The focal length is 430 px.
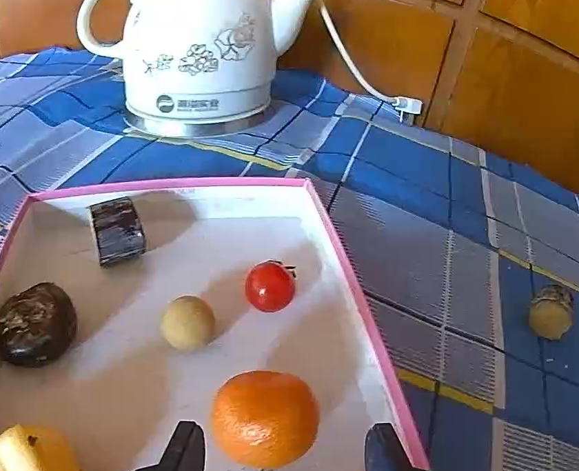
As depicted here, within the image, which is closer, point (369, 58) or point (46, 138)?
point (46, 138)

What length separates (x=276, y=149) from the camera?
0.364 m

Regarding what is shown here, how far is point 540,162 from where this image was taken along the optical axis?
486 mm

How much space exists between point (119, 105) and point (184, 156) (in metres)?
0.145

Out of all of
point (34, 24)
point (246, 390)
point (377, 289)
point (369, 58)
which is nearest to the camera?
point (246, 390)

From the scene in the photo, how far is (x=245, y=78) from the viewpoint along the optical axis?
361 mm

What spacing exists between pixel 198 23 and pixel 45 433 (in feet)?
1.042

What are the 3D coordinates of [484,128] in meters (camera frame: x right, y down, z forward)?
(0.244, -0.146, 0.491)

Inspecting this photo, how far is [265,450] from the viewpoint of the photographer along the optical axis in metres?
0.135

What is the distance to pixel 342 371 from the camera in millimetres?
197

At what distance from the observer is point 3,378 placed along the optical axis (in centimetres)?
16.3

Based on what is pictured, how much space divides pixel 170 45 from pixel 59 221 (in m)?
0.177

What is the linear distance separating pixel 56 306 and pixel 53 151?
213 millimetres

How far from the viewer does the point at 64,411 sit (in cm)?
15.8

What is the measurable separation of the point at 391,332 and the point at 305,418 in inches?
3.92

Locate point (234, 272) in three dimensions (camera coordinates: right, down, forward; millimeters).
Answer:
(-32, 21, 240)

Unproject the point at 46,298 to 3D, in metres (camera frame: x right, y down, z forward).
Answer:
(-0.115, 0.025, 0.176)

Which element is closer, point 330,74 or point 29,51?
point 330,74

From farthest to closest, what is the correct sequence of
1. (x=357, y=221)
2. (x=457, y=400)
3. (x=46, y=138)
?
1. (x=46, y=138)
2. (x=357, y=221)
3. (x=457, y=400)

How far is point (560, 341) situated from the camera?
25.1 cm

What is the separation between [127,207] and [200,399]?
0.113 meters

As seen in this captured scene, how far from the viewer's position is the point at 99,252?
21.3 cm
